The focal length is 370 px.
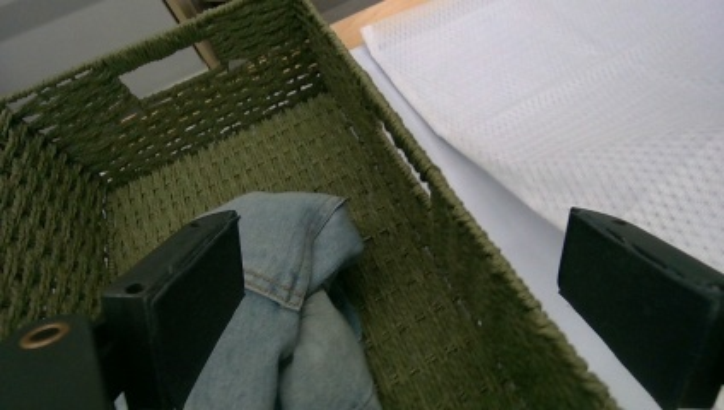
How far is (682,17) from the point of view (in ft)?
1.174

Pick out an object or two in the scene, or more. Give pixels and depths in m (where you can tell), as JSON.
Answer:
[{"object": "basket wall", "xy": [402, 163]}, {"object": "denim", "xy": [292, 282], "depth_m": 0.198}]

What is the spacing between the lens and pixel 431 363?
0.794ft

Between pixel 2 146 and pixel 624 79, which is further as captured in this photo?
pixel 624 79

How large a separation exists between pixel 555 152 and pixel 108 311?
32.7cm

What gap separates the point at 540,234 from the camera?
276 millimetres

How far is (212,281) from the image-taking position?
80 millimetres

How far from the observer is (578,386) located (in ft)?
0.440

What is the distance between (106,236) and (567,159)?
41.5cm

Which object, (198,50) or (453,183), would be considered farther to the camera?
(198,50)

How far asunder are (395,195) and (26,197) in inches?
10.97

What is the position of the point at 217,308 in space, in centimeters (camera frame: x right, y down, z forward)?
(-3.2, 2.3, 8.3)

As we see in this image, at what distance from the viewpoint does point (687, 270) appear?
64 mm

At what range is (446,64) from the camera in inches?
15.18

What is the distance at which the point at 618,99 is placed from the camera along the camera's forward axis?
32.4 cm

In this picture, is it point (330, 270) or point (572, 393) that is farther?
point (330, 270)

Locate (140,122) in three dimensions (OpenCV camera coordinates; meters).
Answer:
(-0.209, -0.078, 0.348)

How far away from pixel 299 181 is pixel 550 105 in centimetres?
23.9
